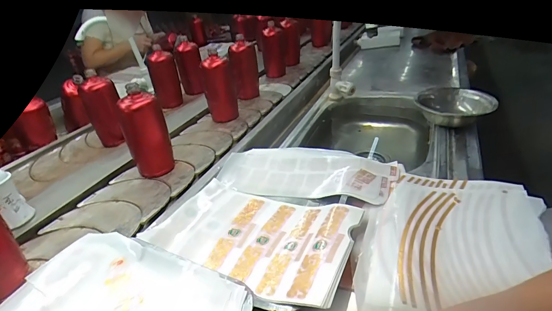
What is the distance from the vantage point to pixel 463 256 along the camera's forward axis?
41.5 centimetres

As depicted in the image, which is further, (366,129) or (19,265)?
(366,129)

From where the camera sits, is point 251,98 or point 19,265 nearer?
point 19,265

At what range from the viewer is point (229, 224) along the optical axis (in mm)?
543

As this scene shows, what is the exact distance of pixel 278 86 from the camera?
3.787 ft

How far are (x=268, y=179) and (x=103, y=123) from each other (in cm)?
49.2

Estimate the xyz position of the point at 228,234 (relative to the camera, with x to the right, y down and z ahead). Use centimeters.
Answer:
(-7.6, 12.7, 51.7)

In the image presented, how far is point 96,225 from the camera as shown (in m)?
0.57

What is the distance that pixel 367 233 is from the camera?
475 mm

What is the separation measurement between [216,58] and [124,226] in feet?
1.74

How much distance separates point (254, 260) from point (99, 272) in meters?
0.20

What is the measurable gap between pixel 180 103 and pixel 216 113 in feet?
0.75

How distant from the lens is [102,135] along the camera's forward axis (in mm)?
854

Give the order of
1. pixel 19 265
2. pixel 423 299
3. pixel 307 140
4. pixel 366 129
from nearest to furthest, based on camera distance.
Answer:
pixel 423 299
pixel 19 265
pixel 366 129
pixel 307 140

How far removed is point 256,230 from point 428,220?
0.26 m

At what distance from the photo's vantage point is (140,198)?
0.62 metres

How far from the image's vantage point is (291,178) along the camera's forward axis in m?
0.64

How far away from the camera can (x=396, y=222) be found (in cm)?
47.2

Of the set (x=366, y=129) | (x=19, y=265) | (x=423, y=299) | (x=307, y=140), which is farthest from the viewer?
(x=307, y=140)

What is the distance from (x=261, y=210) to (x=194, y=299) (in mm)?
223

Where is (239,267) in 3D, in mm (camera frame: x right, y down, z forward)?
(-51, 158, 452)

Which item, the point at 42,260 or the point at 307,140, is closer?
the point at 42,260

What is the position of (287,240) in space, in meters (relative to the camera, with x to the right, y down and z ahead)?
(0.017, 0.129, 0.487)
